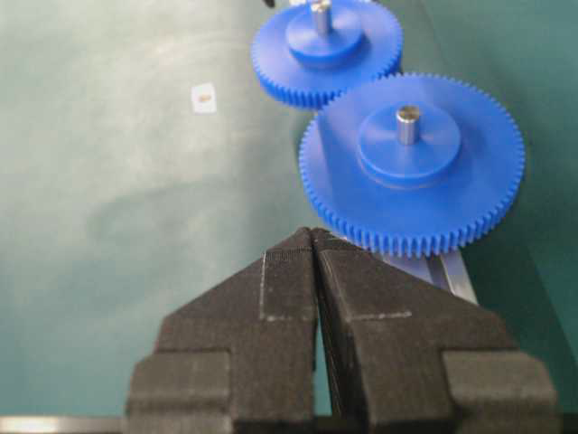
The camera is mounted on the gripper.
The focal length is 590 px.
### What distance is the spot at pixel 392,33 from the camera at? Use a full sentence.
The range from the camera to the spot at pixel 392,33 is 37.6 cm.

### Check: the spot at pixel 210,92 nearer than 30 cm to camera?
No

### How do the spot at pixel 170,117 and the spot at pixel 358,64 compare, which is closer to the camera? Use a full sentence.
For the spot at pixel 170,117 versus the spot at pixel 358,64, closer to the camera is the spot at pixel 358,64.

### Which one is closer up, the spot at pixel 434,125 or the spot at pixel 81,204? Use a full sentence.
For the spot at pixel 434,125 versus the spot at pixel 81,204, closer to the camera is the spot at pixel 434,125.

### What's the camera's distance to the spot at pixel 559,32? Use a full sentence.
The estimated depth of the spot at pixel 559,32 from the camera is 41.2 cm.

